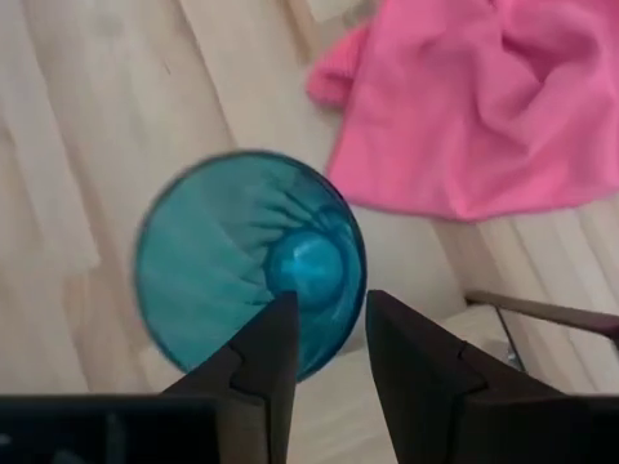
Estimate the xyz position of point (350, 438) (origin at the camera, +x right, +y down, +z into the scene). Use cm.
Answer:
(2.5, 12.6, 25.2)

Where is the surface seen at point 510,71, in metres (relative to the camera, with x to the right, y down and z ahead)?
(0.130, -0.104, 0.274)

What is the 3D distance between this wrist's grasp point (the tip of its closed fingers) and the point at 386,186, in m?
0.205

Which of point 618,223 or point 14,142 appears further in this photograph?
point 14,142

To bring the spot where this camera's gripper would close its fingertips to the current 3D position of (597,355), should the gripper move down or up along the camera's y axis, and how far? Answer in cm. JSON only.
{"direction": "down", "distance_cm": 6.2}

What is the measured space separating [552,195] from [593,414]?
286 mm

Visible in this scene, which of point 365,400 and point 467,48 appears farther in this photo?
point 467,48

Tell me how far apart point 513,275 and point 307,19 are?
0.808 ft

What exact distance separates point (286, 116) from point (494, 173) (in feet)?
0.511

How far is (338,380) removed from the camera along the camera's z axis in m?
0.256

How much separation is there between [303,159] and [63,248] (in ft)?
0.701

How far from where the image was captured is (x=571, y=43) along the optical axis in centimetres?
27.1

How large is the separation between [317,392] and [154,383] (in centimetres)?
14.3

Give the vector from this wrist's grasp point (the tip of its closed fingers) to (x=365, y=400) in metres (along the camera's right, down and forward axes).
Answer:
(0.026, 0.083, 0.144)

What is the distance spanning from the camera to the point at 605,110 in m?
0.259

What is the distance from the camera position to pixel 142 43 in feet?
1.141

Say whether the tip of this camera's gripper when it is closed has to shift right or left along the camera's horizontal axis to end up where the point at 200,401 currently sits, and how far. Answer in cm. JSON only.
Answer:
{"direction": "left", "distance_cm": 1.7}

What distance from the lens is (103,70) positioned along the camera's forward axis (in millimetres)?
351

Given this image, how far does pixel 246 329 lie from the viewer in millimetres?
81

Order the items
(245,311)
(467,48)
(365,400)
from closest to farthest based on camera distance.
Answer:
(245,311)
(365,400)
(467,48)

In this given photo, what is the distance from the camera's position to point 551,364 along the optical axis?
0.925ft

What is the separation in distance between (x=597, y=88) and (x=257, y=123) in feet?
0.743

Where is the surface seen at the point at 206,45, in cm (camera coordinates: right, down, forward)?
(-8.4, -15.2, 33.9)

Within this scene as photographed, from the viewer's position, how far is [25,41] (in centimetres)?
36.5

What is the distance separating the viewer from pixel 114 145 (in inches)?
13.52

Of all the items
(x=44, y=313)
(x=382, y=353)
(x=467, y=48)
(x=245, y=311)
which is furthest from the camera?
(x=44, y=313)

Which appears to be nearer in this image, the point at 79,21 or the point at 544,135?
the point at 544,135
